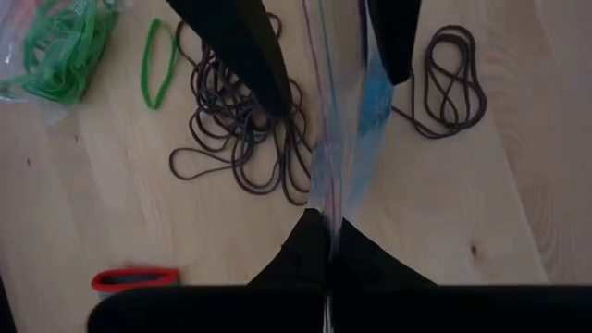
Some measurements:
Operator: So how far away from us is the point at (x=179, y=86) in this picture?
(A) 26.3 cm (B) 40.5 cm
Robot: A
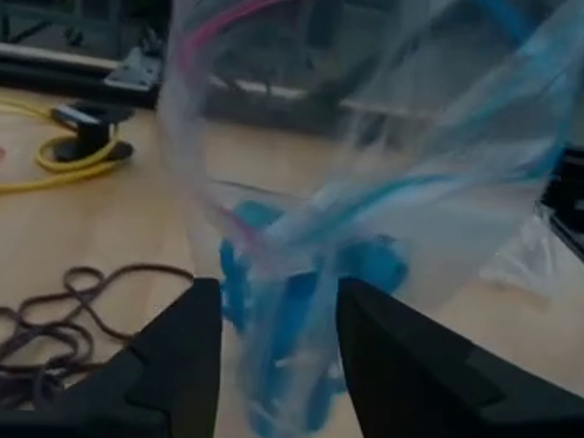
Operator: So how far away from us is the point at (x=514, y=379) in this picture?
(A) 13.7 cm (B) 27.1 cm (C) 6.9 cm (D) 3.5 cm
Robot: C
